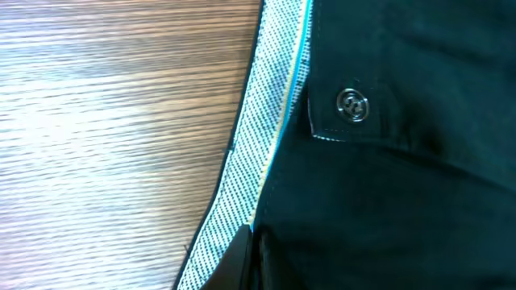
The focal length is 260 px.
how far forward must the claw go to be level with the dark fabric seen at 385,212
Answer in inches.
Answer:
Close to 1.1 inches.
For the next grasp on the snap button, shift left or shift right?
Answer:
Right!
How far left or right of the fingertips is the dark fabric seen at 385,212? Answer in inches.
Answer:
2.5 inches to the right to line up with the dark fabric seen at 385,212.
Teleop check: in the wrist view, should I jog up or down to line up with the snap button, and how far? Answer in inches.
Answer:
Shift 1.5 inches up to line up.
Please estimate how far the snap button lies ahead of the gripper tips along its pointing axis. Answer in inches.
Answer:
1.8 inches more.
